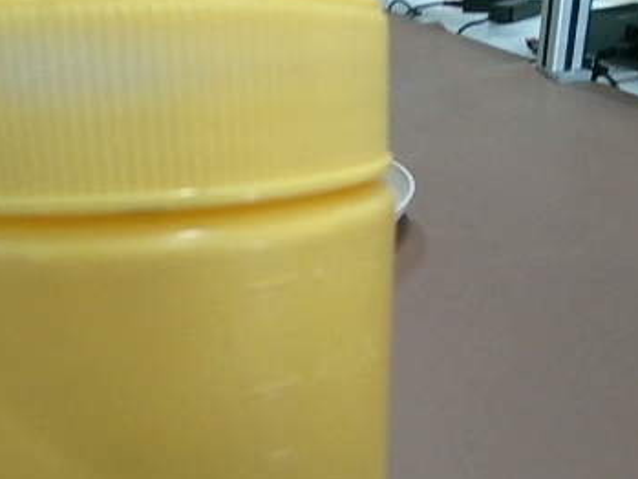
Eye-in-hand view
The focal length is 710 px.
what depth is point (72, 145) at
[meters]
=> 0.066 m
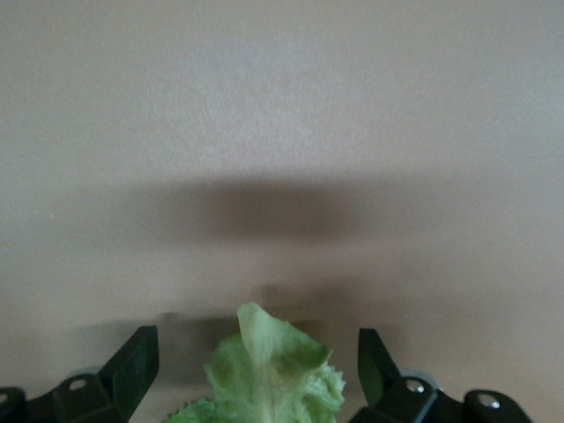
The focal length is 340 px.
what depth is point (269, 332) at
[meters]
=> 0.137 m
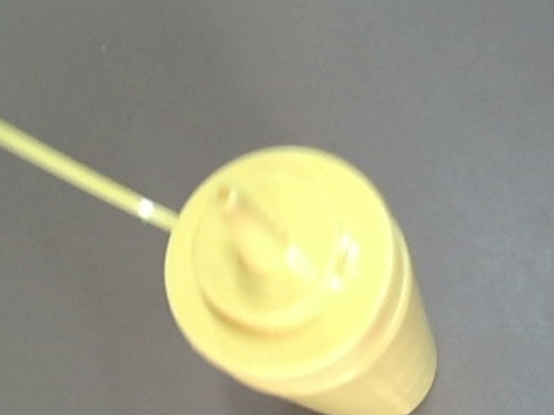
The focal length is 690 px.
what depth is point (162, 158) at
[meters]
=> 0.391 m
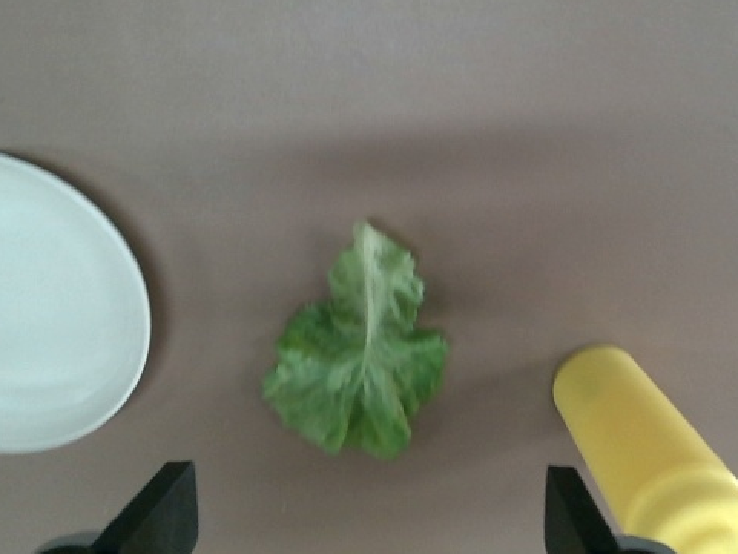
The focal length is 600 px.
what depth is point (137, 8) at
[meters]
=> 0.347 m
